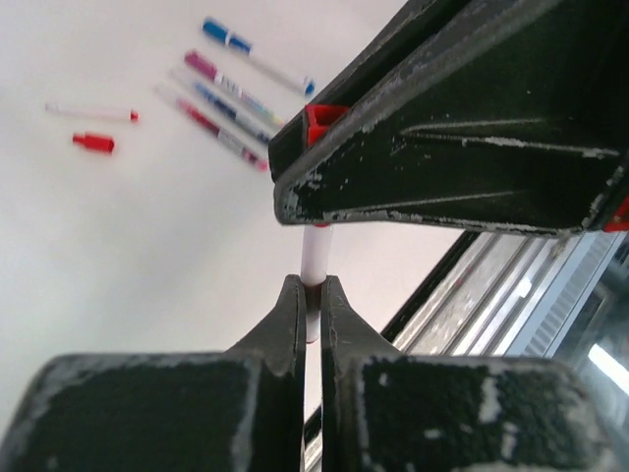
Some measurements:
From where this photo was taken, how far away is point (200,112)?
The z-distance from the camera to point (200,112) is 39.6 centimeters.
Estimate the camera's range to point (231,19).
The distance from the camera to point (231,19) comes out to 44.5 centimeters.
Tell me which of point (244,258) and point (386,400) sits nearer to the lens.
Checking point (244,258) against point (386,400), the one with less depth is point (386,400).
